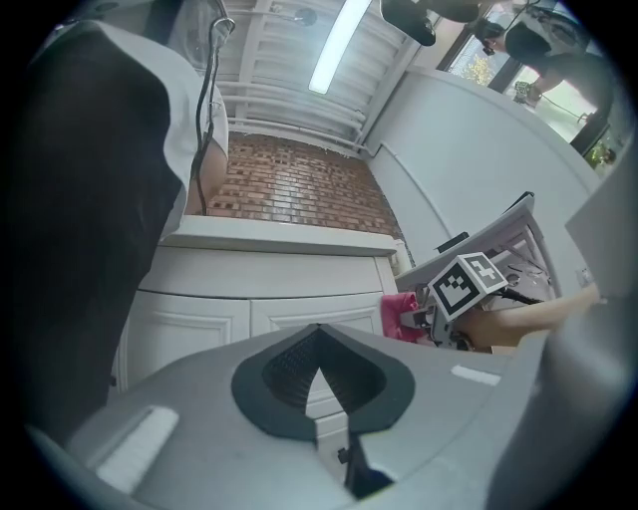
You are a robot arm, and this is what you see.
Question: Looking at this photo, what's the depth of the cloth near 390,316?
[A] 8.8 centimetres [B] 16.0 centimetres [C] 52.8 centimetres [D] 29.1 centimetres
Answer: D

Question: How far is the cloth near 390,316 from pixel 337,275?
[A] 6.6 centimetres [B] 9.8 centimetres [C] 14.6 centimetres
Answer: C

Question: Quick one: depth of the cabinet near 268,264?
[A] 28.4 centimetres [B] 53.6 centimetres [C] 15.0 centimetres
Answer: A

Question: Depth to pixel 234,141, please.
[A] 114.5 centimetres [B] 234.3 centimetres
Answer: A

Question: What is the depth value of pixel 337,275?
[A] 32.2 centimetres [B] 11.8 centimetres [C] 53.2 centimetres [D] 19.5 centimetres
Answer: A

